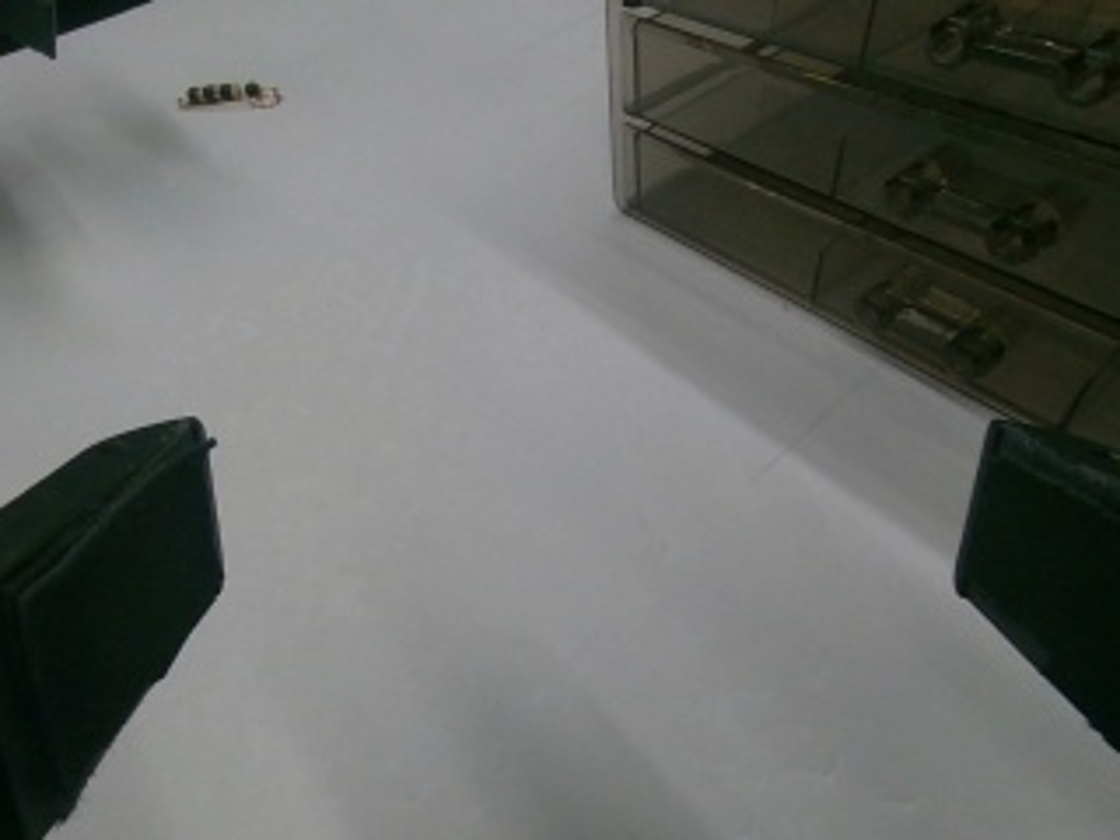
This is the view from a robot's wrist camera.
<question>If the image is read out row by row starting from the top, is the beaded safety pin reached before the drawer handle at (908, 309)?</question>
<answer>yes</answer>
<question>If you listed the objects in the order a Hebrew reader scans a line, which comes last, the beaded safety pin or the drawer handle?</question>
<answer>the beaded safety pin</answer>
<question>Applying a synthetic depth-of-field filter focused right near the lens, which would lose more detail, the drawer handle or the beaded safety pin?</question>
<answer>the beaded safety pin</answer>
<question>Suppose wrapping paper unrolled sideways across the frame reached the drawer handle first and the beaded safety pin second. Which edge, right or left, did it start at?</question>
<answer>right</answer>
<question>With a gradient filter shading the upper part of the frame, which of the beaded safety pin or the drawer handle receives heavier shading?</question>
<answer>the beaded safety pin</answer>
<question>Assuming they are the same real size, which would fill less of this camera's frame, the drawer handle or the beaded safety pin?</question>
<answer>the beaded safety pin</answer>
